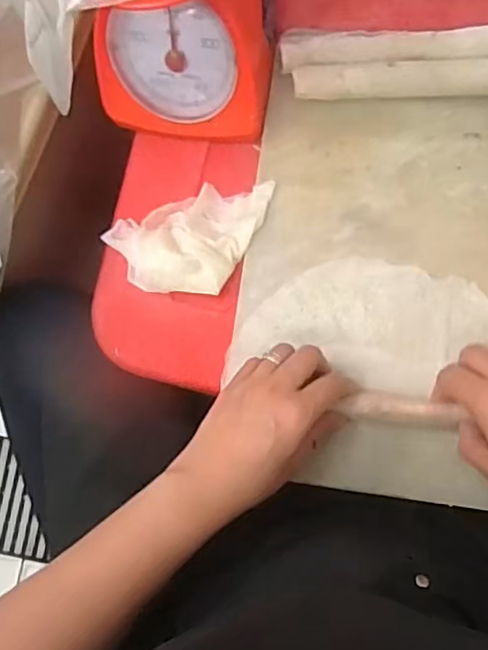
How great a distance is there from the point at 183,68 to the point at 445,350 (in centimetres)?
32.0

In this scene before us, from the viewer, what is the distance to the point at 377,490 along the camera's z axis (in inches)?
18.43

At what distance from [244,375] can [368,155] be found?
0.747 ft

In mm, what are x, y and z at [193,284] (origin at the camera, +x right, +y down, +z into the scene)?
(-39, -32, 517)

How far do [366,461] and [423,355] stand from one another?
0.100 meters

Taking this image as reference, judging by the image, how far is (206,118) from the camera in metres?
0.541

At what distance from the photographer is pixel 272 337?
0.506 metres

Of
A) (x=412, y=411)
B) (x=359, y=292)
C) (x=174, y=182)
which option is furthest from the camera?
(x=174, y=182)

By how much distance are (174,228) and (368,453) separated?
25.5 cm

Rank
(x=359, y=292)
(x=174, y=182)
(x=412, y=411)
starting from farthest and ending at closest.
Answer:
1. (x=174, y=182)
2. (x=359, y=292)
3. (x=412, y=411)

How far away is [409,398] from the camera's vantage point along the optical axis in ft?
1.496

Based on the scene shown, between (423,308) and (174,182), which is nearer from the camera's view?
(423,308)

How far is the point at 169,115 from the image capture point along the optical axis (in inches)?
21.89

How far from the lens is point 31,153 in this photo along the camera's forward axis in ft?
1.907

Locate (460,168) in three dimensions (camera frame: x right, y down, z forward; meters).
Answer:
(0.188, -0.133, 0.508)

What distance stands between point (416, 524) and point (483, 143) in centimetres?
32.7

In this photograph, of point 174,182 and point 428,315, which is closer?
point 428,315

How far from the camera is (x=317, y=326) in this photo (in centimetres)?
50.2

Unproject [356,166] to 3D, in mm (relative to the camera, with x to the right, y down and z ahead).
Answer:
(101, -136, 525)

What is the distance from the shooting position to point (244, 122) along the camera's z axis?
1.730 feet

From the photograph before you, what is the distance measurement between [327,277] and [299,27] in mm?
232

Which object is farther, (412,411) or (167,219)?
(167,219)

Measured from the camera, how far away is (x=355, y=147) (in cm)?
52.9
